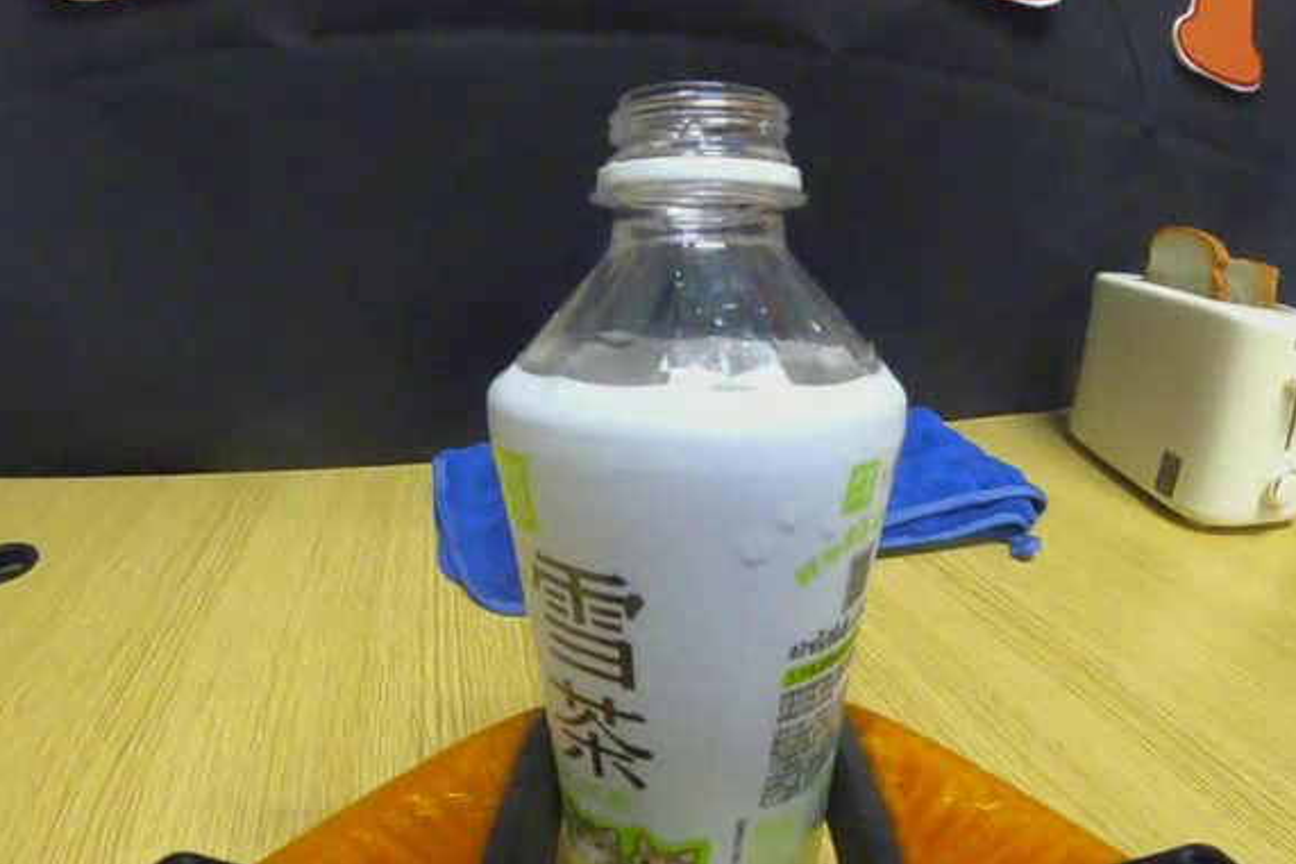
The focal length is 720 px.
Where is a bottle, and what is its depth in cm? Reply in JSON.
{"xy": [700, 407], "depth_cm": 7.3}
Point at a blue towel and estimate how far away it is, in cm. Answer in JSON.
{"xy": [963, 497], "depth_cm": 35.5}
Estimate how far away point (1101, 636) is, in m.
0.256
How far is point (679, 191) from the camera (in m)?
0.084
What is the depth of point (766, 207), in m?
0.087
